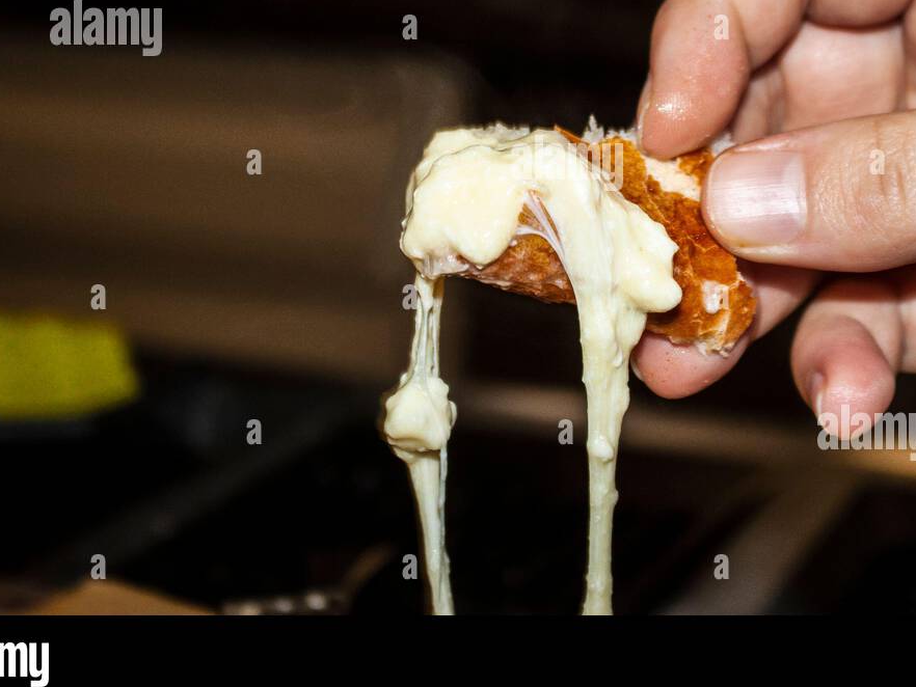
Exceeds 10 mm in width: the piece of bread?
yes

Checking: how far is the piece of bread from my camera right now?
It's 286 mm away.

